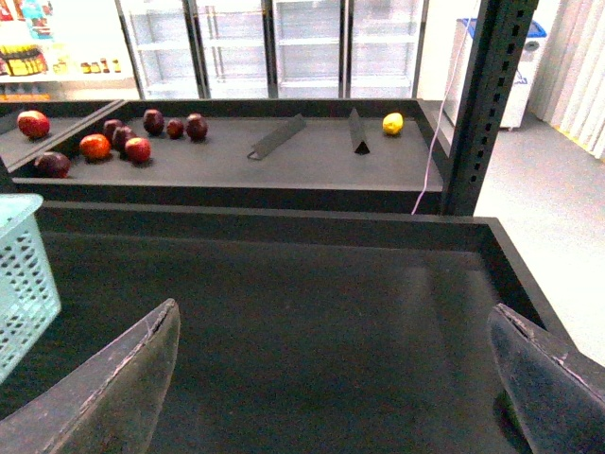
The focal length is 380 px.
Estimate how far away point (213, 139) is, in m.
1.310
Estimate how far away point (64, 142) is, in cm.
117.3
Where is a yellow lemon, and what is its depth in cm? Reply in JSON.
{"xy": [393, 120], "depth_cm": 127.9}
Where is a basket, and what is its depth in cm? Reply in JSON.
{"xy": [30, 305], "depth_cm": 53.9}
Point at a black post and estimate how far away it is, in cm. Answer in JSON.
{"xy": [505, 19], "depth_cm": 55.3}
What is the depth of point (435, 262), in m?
0.734
